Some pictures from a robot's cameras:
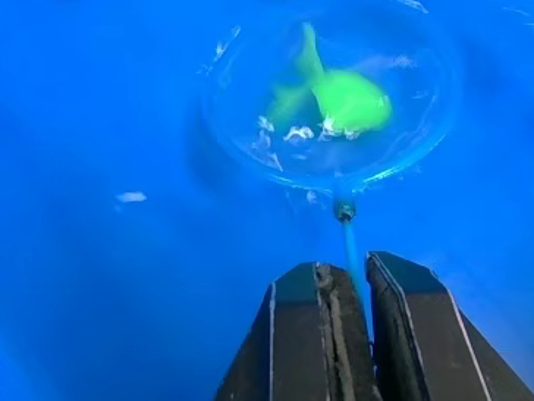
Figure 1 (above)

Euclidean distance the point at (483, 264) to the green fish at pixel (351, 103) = 5.4 cm
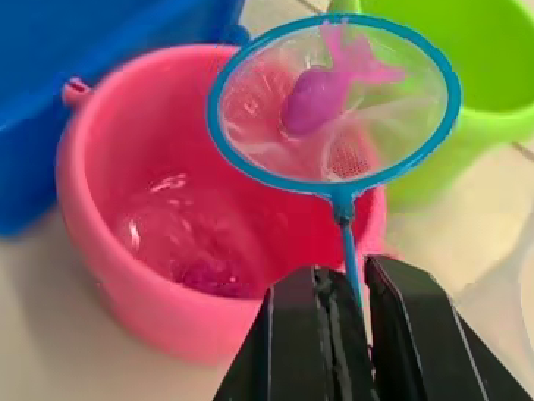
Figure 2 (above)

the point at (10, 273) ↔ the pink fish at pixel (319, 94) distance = 15.2 cm
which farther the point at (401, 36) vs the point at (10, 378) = The point at (10, 378)
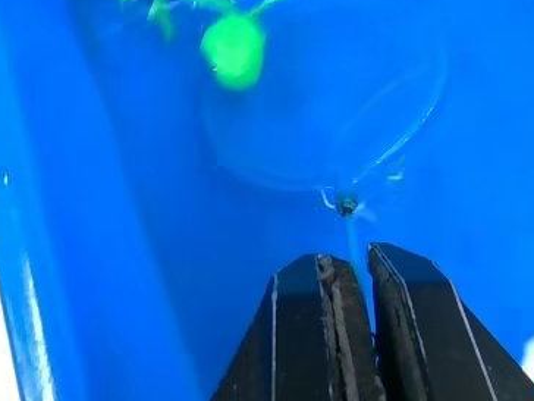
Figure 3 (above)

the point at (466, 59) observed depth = 17.1 cm
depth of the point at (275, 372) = 6.2 cm
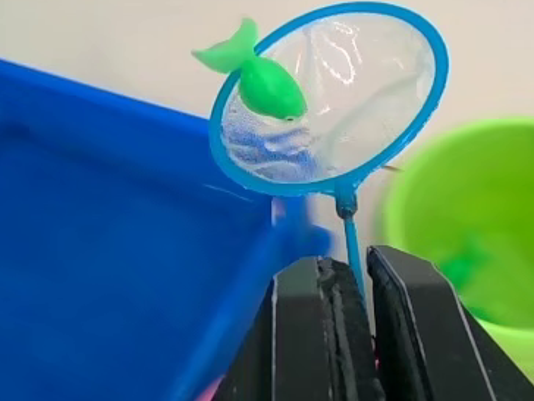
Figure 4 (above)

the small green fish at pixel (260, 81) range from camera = 17.5 cm
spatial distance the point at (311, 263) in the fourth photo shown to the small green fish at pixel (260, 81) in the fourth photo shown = 10.3 cm
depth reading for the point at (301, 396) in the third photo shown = 5.9 cm
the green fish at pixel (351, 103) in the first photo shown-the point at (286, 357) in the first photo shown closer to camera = The point at (286, 357) in the first photo shown
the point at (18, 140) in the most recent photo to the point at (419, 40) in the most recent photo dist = 35.7 cm
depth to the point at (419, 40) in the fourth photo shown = 16.7 cm
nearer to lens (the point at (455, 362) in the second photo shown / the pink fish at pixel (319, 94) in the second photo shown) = The point at (455, 362) in the second photo shown
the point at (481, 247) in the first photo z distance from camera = 14.6 cm
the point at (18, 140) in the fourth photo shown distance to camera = 44.2 cm
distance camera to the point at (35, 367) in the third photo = 8.7 cm
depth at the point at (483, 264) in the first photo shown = 14.4 cm
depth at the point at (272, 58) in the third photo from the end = 18.7 cm
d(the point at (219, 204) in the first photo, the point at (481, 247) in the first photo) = 7.1 cm
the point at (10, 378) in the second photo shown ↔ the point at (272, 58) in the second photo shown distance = 15.9 cm
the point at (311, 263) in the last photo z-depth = 8.2 cm
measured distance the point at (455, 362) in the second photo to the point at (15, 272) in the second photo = 22.2 cm
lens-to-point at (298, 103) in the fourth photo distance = 17.8 cm
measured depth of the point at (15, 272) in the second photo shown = 24.5 cm
